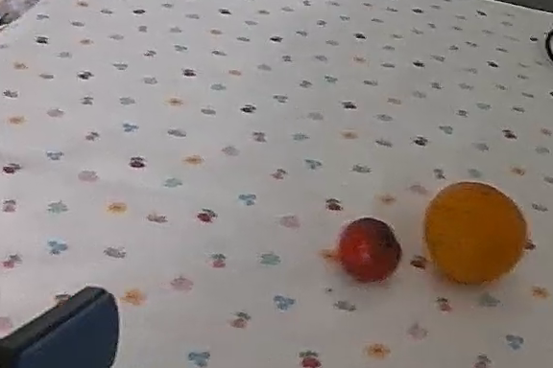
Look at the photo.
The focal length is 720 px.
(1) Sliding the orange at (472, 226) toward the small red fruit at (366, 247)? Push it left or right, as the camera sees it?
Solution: Left
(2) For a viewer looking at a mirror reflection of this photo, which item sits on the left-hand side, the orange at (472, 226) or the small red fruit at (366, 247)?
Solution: The orange
